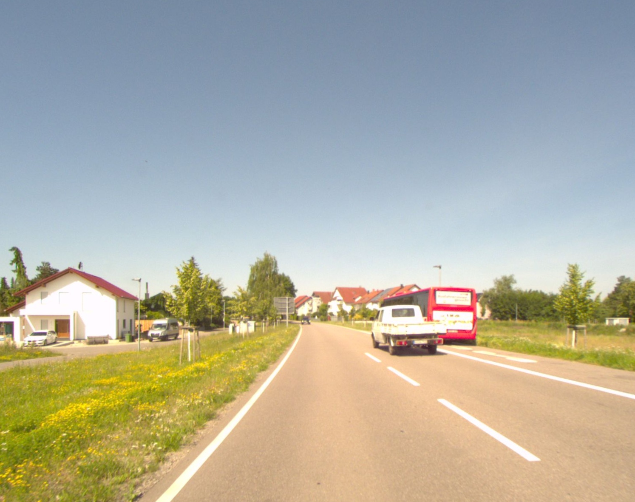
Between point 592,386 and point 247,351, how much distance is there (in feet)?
43.8

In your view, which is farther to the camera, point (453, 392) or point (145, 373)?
point (145, 373)

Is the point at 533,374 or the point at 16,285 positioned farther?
the point at 16,285

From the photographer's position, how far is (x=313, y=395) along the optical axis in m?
7.87

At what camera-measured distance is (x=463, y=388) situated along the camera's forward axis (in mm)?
8196

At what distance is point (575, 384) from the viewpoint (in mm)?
8462

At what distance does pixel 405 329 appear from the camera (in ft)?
42.2

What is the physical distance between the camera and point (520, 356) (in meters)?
14.8

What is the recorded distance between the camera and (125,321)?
4939 centimetres

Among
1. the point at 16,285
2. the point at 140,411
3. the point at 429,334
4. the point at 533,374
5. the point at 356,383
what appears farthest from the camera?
the point at 16,285

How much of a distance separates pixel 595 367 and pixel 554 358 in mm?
2192

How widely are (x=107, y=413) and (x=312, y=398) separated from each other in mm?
3733

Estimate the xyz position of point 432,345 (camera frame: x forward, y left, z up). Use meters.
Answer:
(12.95, -4.02, -3.26)

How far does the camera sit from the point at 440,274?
2735 cm

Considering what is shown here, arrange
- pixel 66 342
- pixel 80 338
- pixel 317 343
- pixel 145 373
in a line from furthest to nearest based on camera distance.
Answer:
1. pixel 80 338
2. pixel 66 342
3. pixel 317 343
4. pixel 145 373

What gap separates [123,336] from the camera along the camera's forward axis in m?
47.6

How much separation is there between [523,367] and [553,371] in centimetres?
87

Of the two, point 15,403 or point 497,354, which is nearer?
point 15,403

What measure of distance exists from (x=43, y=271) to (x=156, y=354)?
235 feet

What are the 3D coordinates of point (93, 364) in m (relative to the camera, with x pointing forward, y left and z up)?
(18.70, 11.03, -5.57)

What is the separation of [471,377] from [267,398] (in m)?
5.42

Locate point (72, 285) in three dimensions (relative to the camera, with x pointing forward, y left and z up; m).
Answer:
(44.74, 27.85, -4.01)

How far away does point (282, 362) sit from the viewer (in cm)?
1405
